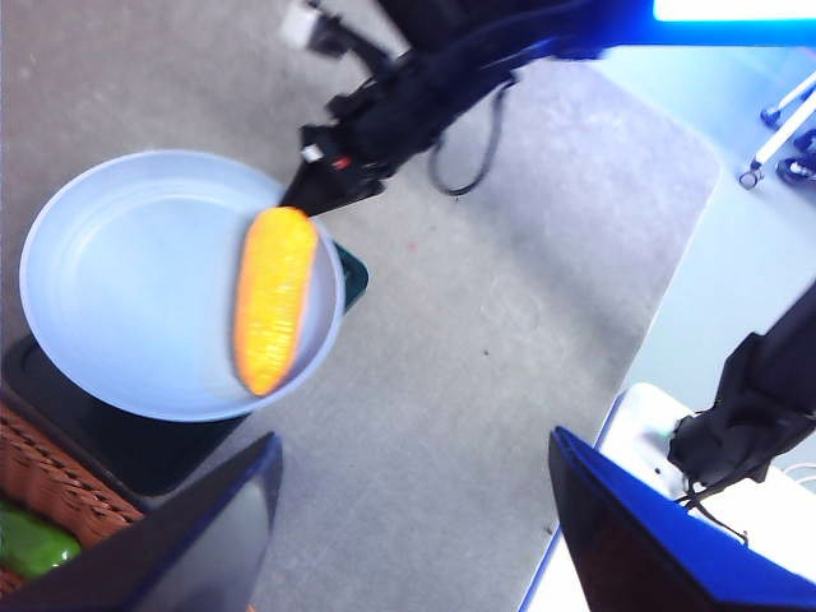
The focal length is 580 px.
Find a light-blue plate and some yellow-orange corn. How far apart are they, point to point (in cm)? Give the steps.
Light-blue plate: at (129, 268), depth ≈ 42.1 cm
Yellow-orange corn: at (282, 239), depth ≈ 41.2 cm
Offset in the image plane ≈ 11.4 cm
Depth offset = 42.1 − 41.2 = 0.9 cm
Straight-line distance = √(offset in the image plane² + depth offset²) = √(11.4² + 0.9²) = 11.4 cm
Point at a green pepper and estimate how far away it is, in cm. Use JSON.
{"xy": [35, 547], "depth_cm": 34.4}
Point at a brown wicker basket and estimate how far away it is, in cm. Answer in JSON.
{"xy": [43, 478], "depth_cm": 35.7}
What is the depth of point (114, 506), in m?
0.35
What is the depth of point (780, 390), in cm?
43.3
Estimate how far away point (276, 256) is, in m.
0.41
